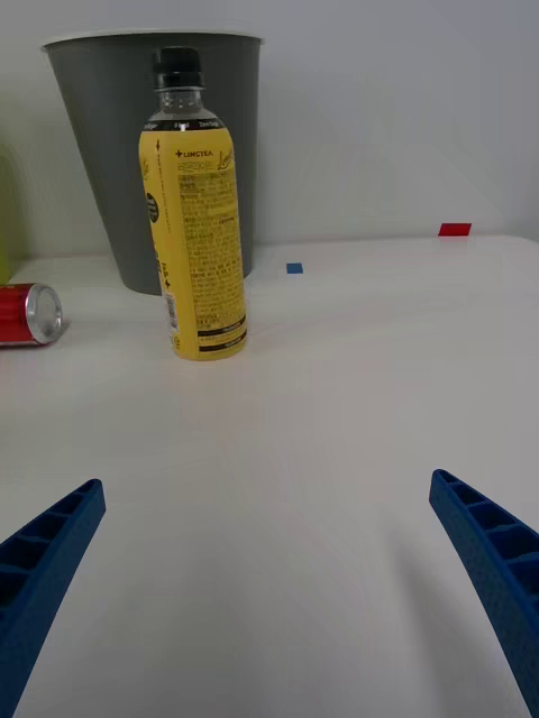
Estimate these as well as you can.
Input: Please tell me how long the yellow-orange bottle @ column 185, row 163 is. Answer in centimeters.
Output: About 20.3 cm
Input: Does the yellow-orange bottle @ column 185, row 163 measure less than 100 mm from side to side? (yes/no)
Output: Yes
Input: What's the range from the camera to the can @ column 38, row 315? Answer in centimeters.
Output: About 36.4 cm
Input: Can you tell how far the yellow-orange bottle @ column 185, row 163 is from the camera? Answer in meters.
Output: About 0.271 m
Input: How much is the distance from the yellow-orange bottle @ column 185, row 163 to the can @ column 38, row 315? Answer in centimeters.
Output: About 18.8 cm
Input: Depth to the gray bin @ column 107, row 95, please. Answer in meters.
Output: About 0.365 m
